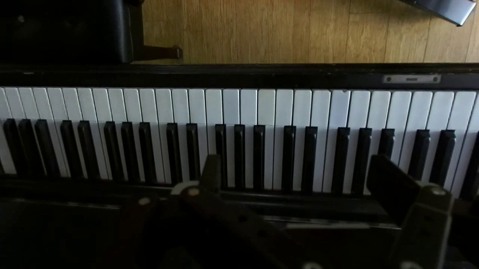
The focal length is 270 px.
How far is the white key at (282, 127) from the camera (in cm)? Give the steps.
True size: about 14.4 cm
Opposite edges: (279, 189), (285, 89)
Size in pixels = sqrt((285 - 279)^2 + (189 - 89)^2) = 100 px
Depth = focal length * true size / size in pixels = 270 * 14.4 / 100 = 38.9 cm
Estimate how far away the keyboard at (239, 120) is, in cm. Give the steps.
True size: about 17.9 cm
Opposite edges: (239, 66), (239, 191)
Size in pixels = 191 - 66 = 125 px
Depth = focal length * true size / size in pixels = 270 * 17.9 / 125 = 38.7 cm
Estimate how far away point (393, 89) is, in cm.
34.3
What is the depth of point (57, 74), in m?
0.40
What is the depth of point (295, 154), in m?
0.37
